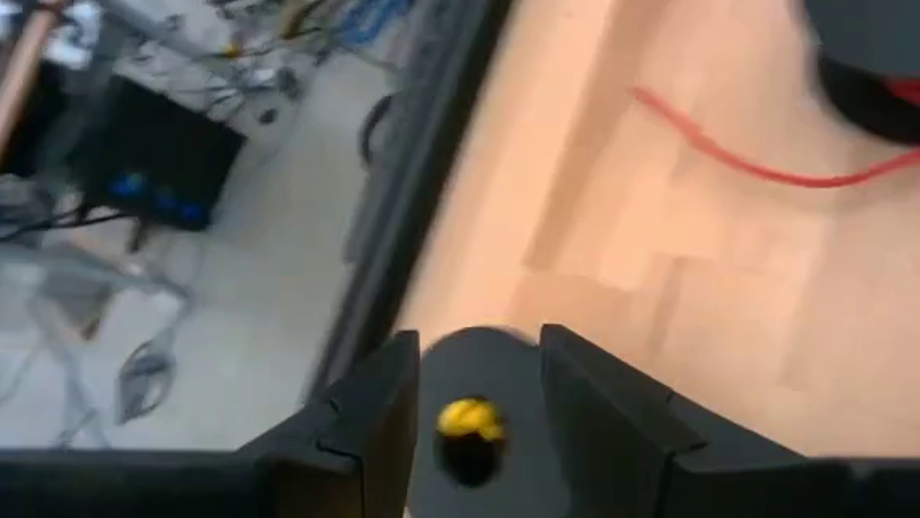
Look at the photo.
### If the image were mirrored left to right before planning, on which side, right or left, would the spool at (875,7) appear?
Left

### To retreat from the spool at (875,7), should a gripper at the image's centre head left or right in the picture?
Left

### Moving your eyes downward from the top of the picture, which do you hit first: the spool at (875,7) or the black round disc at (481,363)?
The spool

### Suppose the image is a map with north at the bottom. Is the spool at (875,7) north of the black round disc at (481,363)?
No

